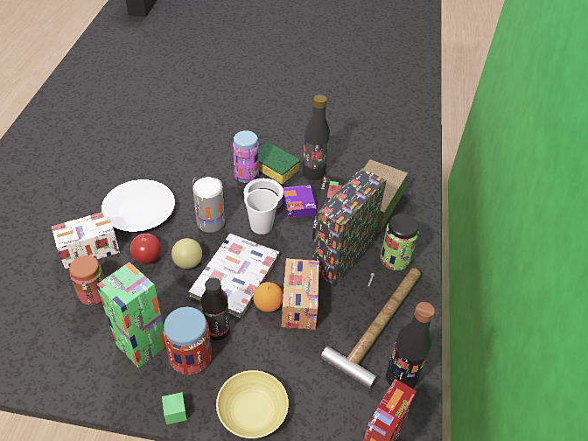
> Any idea how far the bottle at (316, 142) is from the spot at (194, 15)? Reply in plain English.
It's about 0.91 meters.
> Camera distance of the spot at (146, 247)? Reply in plain English.
Close to 1.29 meters.
> The box at (347, 225) and the spot at (241, 157): distance? Reply in plain English.
It comes to 0.39 meters.
> From the camera's point of view, which is nearer: the box at (347, 225) or the bottle at (316, 142)? Reply in plain English.
Should be the box.
> How much distance separates the camera from the spot at (171, 276)? Reply in plain English.
Looks like 1.31 meters.
> Guess how far the spot at (241, 157) is from the lens. Reply in plain English.
It's 1.45 meters away.
> How far is the spot at (171, 276) to the spot at (206, 342)? Reply in plain English.
Roughly 0.25 meters.
> How far into the scene is the spot at (194, 15), counting from the camera? Reply in plain English.
It's about 2.07 meters away.
